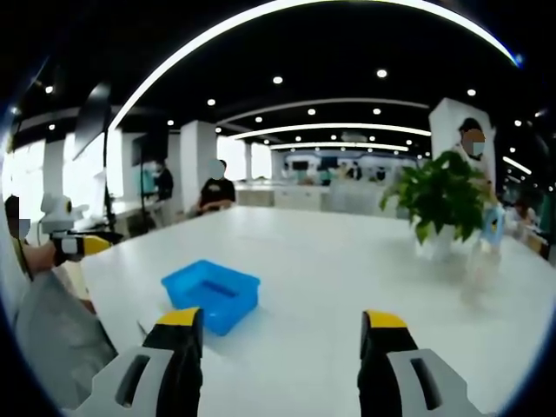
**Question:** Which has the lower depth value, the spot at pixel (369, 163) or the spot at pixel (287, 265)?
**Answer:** When the spot at pixel (369, 163) and the spot at pixel (287, 265) are compared by distance to the camera, the closer is the spot at pixel (287, 265).

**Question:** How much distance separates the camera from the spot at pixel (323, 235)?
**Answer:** The distance between the lens and the spot at pixel (323, 235) is 2.3 ft.

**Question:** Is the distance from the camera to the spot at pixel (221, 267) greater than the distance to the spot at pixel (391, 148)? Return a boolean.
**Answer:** false

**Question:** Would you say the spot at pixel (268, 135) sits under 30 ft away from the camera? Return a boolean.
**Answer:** true

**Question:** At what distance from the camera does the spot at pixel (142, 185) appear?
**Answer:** The camera sees the spot at pixel (142, 185) at a depth of 5.0 ft.

